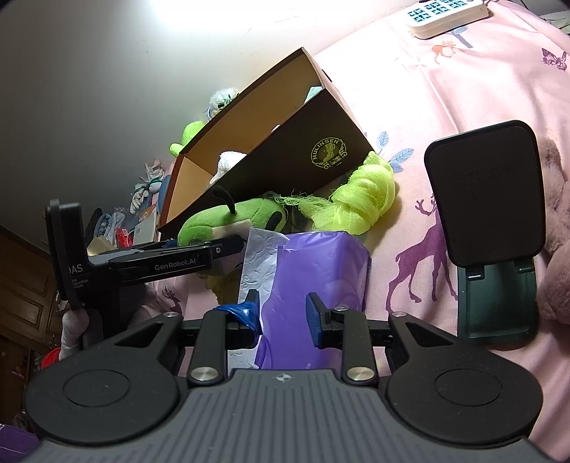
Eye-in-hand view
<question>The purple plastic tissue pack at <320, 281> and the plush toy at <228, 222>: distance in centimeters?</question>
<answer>11.8 centimetres</answer>
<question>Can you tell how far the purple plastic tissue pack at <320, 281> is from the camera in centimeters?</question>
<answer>21.3 centimetres</answer>
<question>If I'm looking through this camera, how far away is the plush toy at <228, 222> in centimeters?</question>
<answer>27.4 centimetres</answer>
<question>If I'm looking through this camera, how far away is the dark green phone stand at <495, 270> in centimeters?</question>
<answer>16.6 centimetres</answer>
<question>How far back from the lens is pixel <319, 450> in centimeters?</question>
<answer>3.4 centimetres</answer>
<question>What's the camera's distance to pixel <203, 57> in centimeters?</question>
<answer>58.7 centimetres</answer>
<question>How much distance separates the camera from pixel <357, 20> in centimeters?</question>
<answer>48.0 centimetres</answer>
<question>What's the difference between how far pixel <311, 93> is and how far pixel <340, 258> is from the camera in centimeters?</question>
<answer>21.1 centimetres</answer>
